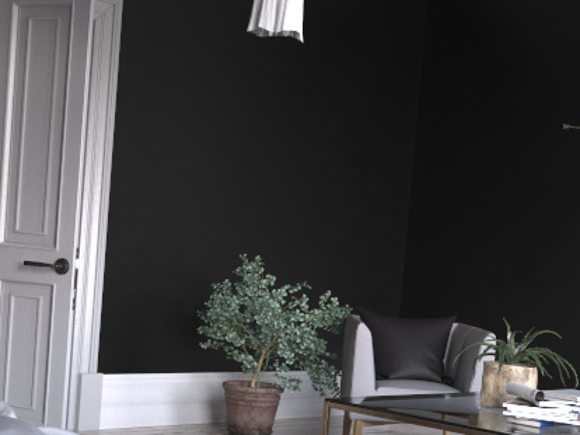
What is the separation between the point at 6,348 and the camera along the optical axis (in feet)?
20.3

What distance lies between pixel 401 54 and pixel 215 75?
1844mm

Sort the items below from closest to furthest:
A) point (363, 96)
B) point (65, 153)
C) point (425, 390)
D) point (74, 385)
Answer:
1. point (65, 153)
2. point (425, 390)
3. point (74, 385)
4. point (363, 96)

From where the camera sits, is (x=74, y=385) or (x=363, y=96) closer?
(x=74, y=385)

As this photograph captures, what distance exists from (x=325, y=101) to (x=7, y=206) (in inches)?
120

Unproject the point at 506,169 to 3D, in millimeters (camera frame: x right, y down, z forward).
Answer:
(1532, -340, 8823)

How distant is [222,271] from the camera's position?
26.5 ft

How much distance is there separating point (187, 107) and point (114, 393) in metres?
1.81

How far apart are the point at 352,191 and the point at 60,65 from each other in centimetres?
326

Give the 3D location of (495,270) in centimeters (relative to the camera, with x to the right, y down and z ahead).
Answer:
(146, 37, 881)

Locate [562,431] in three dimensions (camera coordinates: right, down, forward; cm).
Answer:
(104, 81, 464)

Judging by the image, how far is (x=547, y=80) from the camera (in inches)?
341

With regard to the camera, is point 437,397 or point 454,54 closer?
point 437,397

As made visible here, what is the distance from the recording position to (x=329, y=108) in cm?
874

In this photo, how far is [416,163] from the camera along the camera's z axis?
370 inches

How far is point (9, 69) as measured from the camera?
20.5 ft

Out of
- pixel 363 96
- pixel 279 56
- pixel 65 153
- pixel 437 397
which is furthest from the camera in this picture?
pixel 363 96

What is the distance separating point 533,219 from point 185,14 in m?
2.76

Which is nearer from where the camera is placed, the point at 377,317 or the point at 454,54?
the point at 377,317

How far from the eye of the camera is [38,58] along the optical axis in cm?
619

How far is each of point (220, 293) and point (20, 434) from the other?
4.71 m

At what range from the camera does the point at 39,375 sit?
240 inches

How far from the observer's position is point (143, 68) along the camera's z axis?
758cm
